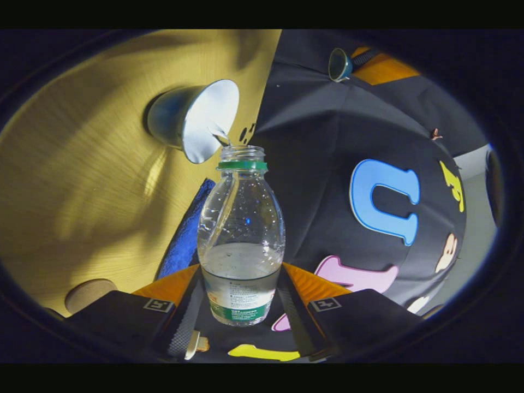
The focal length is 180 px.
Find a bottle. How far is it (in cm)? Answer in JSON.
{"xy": [241, 238], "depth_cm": 10.7}
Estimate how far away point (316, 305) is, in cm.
7.3
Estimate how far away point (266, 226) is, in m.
0.109
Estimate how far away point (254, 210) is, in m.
0.108
